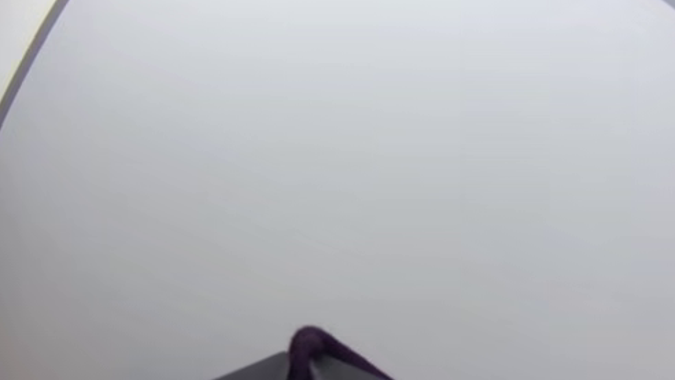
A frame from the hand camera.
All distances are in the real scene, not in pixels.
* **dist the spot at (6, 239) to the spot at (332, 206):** 36.5 cm
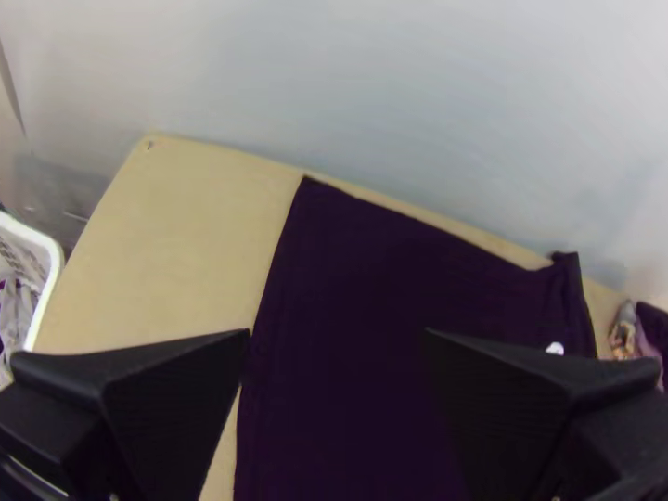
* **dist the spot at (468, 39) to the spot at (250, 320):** 39.4 cm
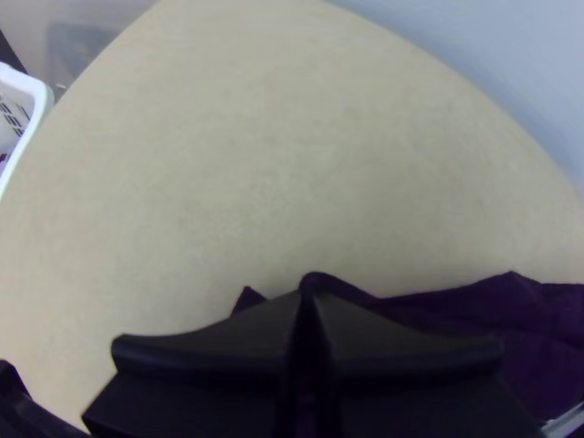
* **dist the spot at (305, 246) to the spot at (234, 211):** 4.6 cm
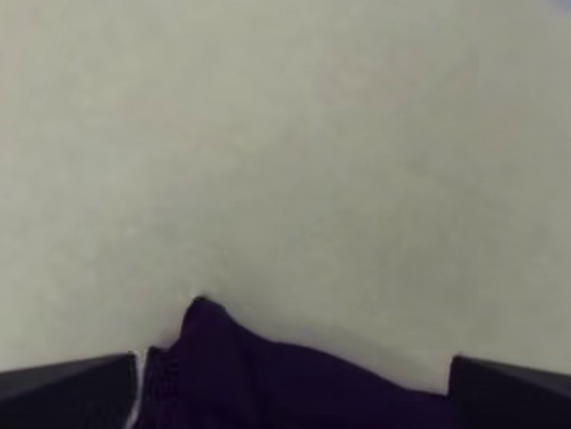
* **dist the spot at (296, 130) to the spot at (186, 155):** 4.8 cm
